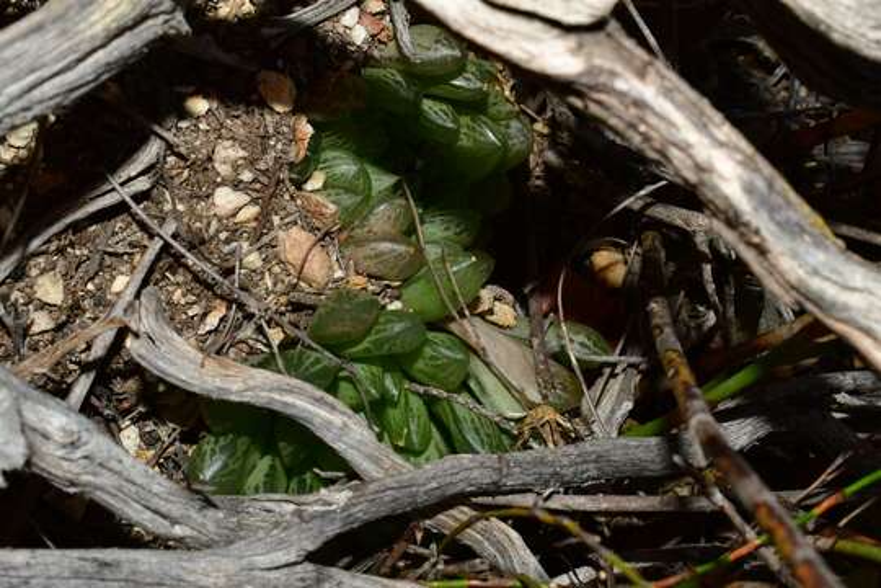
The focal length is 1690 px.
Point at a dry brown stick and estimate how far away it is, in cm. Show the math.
Location: (115, 312)
Opposite edges: (70, 405), (170, 219)
Span in pixels = √((170 − 70)² + (405 − 219)²) = 211 px
True span ≈ 4.4 cm
Distance from the camera = focal length × true span / span in pixels = 1690 × 4.4 / 211 = 35.2 cm
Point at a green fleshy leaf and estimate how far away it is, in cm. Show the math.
Location: (462, 276)
Opposite edges: (405, 306), (491, 258)
Span in pixels = √((491 − 405)² + (306 − 258)²) = 98 px
True span ≈ 2.2 cm
Distance from the camera = focal length × true span / span in pixels = 1690 × 2.2 / 98 = 37.9 cm
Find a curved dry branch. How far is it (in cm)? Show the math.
Location: (312, 417)
Opposite edges: (139, 322), (544, 574)
Span in pixels = √((544 − 139)² + (574 − 322)²) = 477 px
True span ≈ 9.6 cm
Distance from the camera = focal length × true span / span in pixels = 1690 × 9.6 / 477 = 34.0 cm
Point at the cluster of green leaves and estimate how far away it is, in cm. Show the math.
Location: (364, 391)
Opposite edges: (191, 459), (469, 358)
Span in pixels = √((469 − 191)² + (459 − 358)²) = 296 px
True span ≈ 6.5 cm
Distance from the camera = focal length × true span / span in pixels = 1690 × 6.5 / 296 = 37.1 cm
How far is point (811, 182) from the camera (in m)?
0.417
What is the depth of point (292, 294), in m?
0.375
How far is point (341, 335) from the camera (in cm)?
36.2
